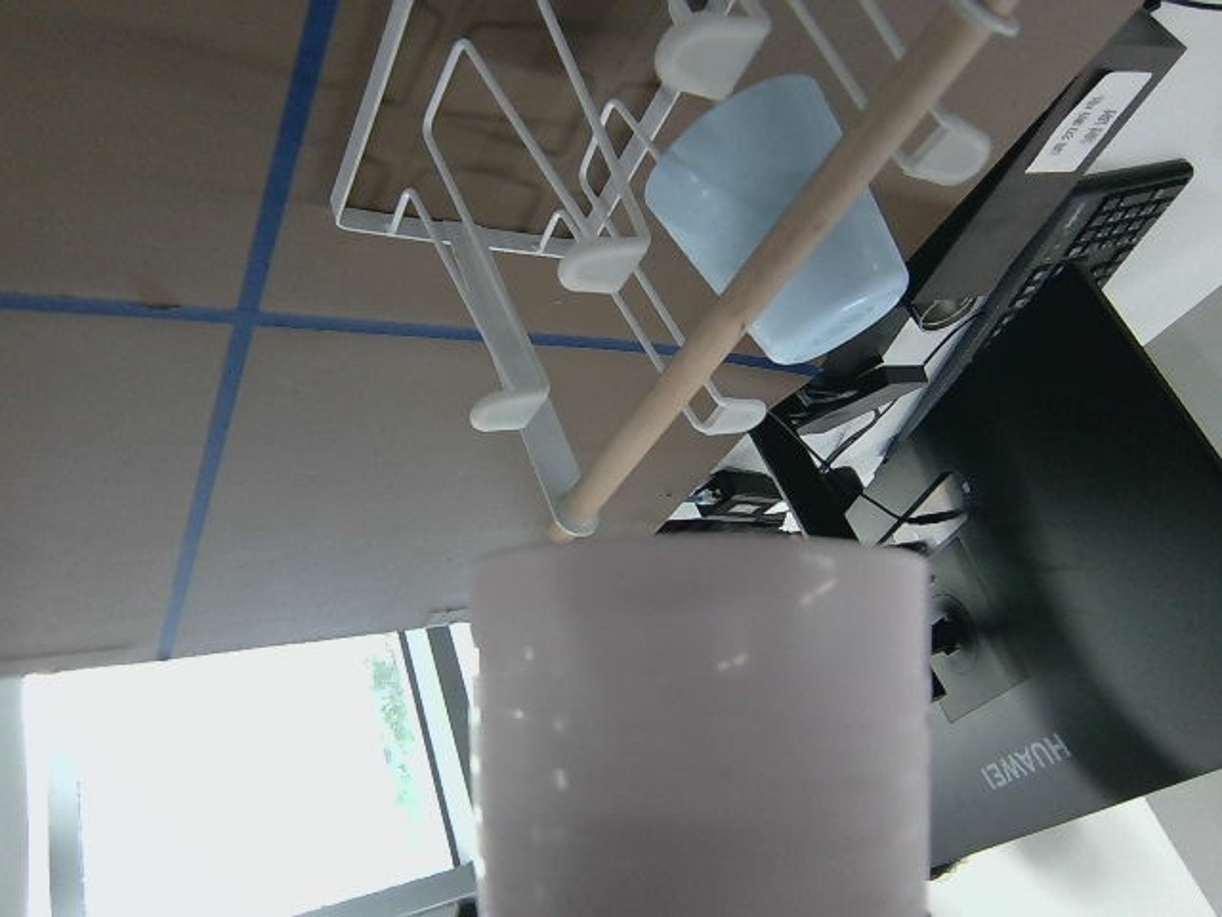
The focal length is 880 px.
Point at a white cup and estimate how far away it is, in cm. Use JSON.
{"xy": [701, 746], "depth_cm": 9.8}
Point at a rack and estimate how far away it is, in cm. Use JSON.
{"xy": [707, 48], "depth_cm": 20.2}
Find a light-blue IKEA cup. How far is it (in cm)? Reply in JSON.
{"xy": [718, 190], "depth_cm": 30.5}
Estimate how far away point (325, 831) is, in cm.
201.9
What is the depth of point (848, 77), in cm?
28.1
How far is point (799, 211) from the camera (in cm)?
24.1
